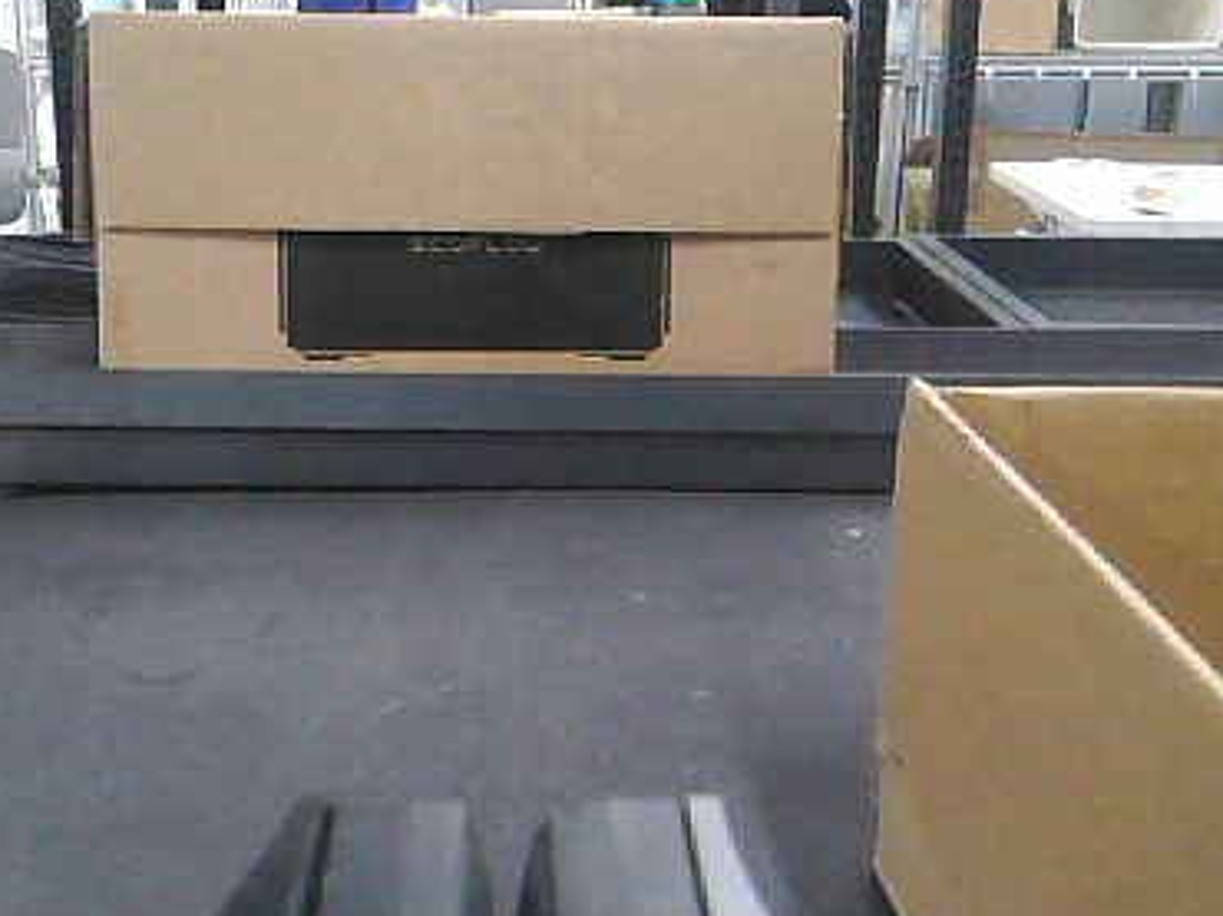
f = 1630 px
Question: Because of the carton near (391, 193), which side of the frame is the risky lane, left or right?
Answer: left

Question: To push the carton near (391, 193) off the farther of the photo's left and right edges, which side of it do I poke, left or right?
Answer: left

